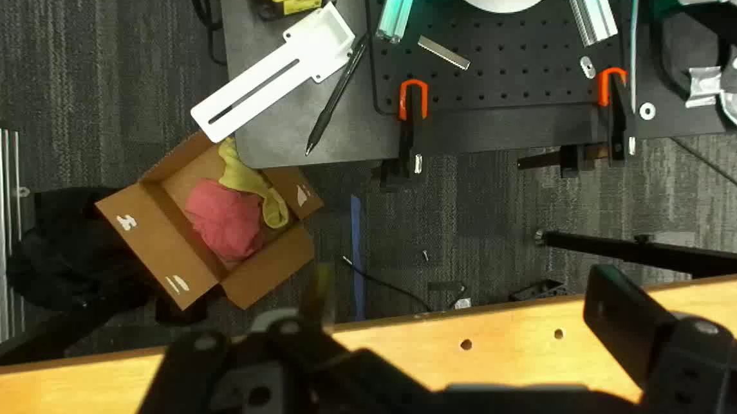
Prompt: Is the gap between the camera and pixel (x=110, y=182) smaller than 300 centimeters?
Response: Yes

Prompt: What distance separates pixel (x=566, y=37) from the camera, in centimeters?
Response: 53.1 centimeters

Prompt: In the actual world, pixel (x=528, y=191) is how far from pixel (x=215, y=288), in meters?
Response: 0.993 meters

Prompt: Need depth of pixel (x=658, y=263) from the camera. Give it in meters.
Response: 0.938 meters

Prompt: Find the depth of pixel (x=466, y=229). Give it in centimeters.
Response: 146.8 centimeters

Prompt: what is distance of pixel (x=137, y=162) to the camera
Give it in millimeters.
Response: 1331 millimeters

